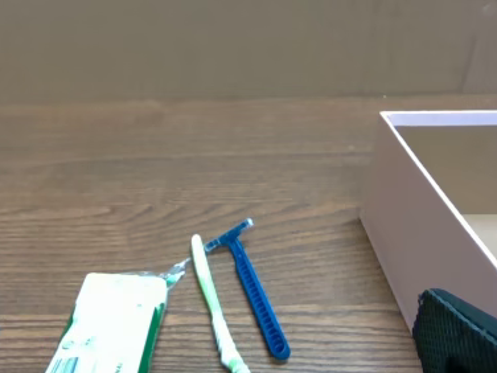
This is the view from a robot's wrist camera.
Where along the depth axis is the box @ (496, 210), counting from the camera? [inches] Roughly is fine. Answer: 15 inches
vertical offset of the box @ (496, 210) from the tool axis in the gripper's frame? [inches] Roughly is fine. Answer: Down by 6 inches
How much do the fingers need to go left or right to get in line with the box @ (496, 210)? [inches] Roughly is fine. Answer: Right by 10 inches
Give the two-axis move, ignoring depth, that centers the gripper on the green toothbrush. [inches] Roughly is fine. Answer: Right by 1 inch, down by 6 inches
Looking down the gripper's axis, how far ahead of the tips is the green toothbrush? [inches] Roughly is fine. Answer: 4 inches
